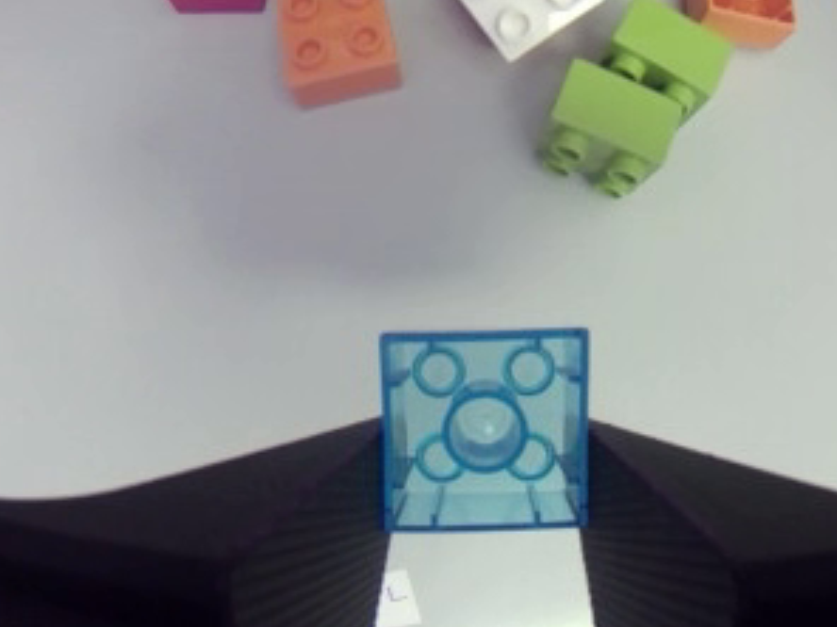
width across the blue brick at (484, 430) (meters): 0.034
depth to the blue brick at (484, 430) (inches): 4.1
